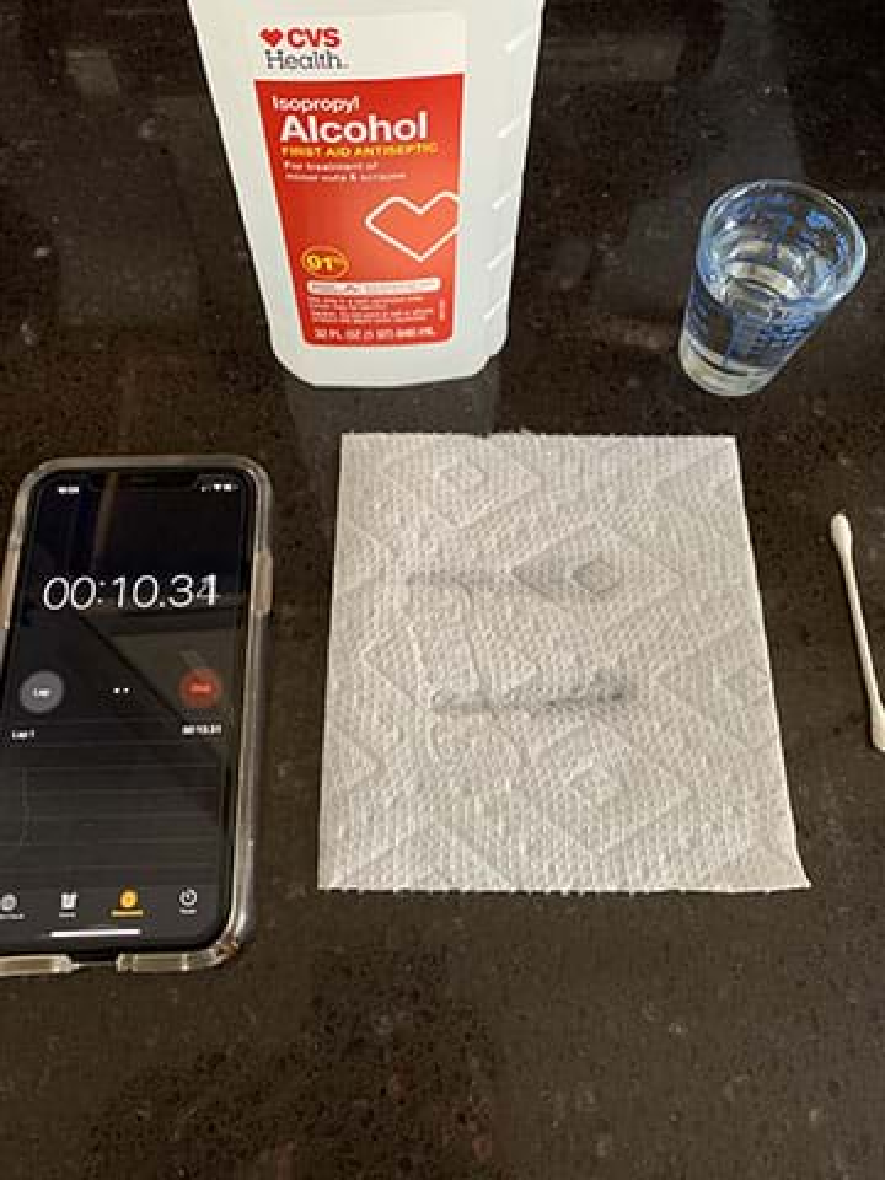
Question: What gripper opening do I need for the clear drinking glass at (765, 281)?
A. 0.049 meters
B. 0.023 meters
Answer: A. 0.049 meters

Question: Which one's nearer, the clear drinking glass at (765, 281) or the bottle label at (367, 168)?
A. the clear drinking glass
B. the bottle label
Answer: B. the bottle label

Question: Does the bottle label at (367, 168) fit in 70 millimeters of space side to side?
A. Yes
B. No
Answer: A. Yes

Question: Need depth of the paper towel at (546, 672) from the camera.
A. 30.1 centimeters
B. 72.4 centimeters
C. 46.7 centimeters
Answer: C. 46.7 centimeters

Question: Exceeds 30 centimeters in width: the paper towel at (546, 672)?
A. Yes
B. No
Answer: B. No

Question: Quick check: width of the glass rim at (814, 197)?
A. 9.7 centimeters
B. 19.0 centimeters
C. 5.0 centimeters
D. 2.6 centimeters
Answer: C. 5.0 centimeters

